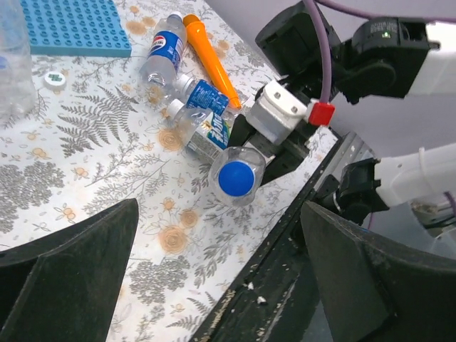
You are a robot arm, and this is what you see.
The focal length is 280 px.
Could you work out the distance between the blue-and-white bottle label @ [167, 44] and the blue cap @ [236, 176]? ~36.5 centimeters
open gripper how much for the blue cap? ~2.9 centimeters
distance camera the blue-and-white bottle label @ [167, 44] ~49.2 centimeters
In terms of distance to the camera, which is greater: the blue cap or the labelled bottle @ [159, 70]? the labelled bottle
